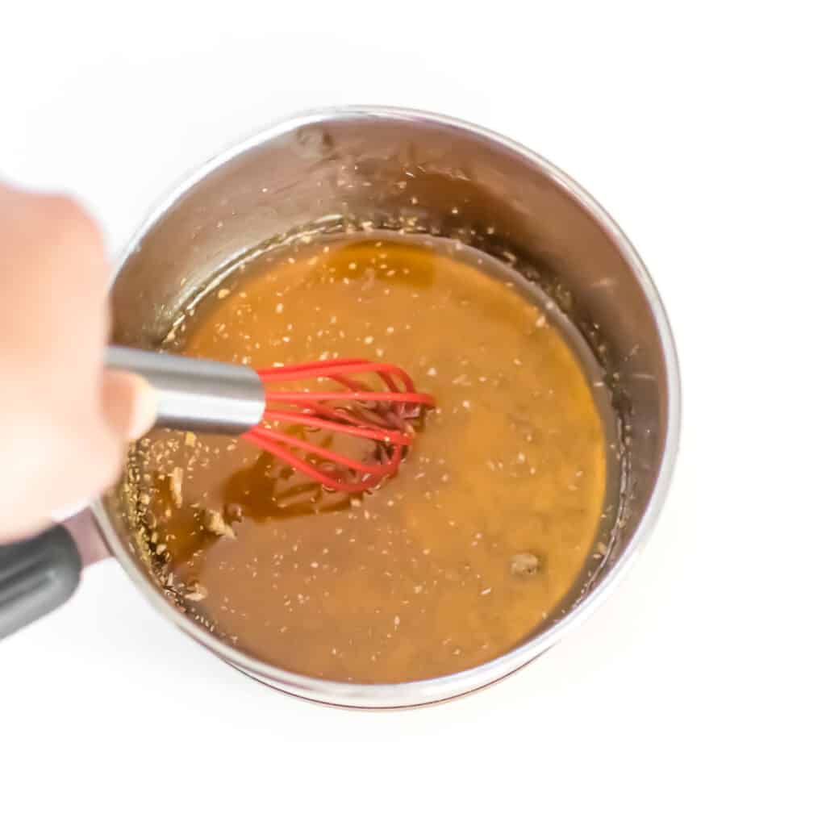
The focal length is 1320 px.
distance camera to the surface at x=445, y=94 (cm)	45.0
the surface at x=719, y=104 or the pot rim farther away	surface at x=719, y=104
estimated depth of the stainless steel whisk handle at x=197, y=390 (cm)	33.5
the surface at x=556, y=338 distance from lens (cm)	44.5
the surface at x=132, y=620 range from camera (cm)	41.2
